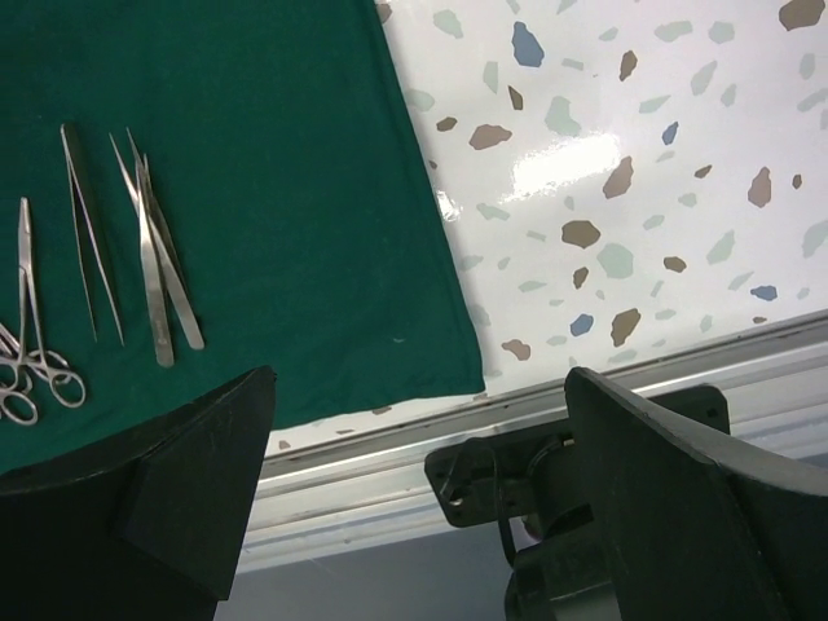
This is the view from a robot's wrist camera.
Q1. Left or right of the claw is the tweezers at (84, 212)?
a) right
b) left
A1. b

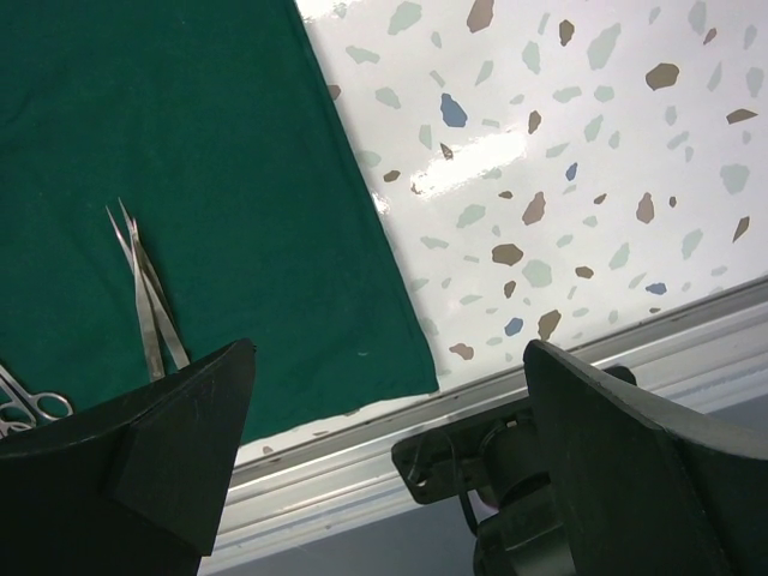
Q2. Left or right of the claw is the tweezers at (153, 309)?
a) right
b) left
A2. b

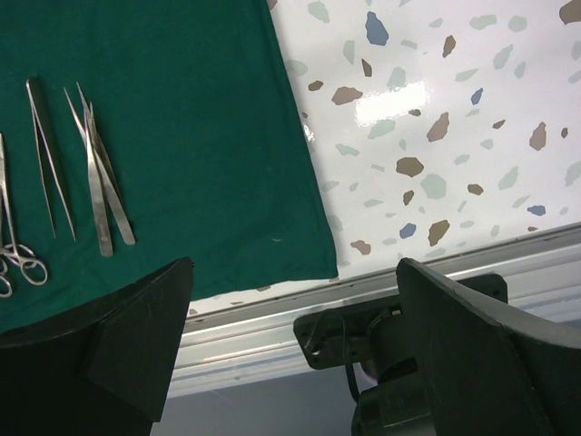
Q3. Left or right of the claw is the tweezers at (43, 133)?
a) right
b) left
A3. b

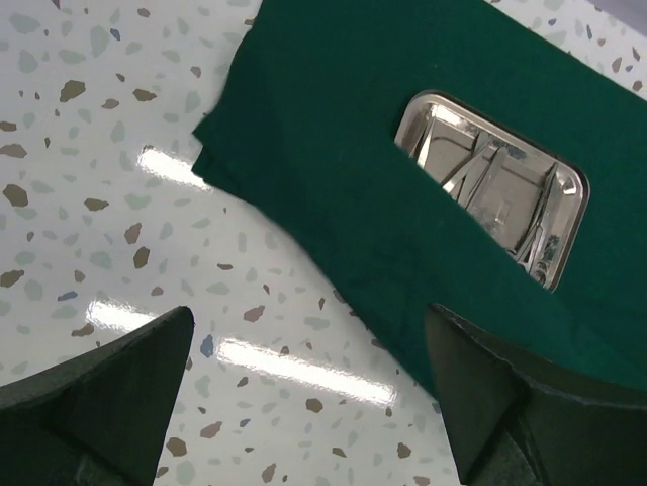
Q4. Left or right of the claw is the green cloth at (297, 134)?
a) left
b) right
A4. a

